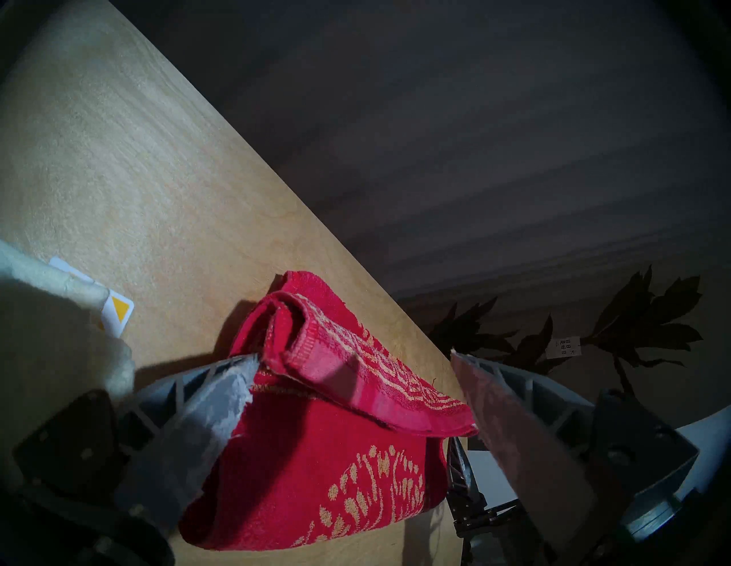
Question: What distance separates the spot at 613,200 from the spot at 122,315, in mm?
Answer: 1084 millimeters.

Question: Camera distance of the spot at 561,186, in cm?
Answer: 71.7 centimeters.

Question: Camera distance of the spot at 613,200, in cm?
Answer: 71.1 centimeters.

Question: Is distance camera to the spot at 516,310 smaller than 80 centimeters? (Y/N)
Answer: N.

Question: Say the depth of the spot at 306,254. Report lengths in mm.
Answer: 227 millimeters.

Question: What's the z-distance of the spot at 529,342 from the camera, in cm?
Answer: 93.8 centimeters.

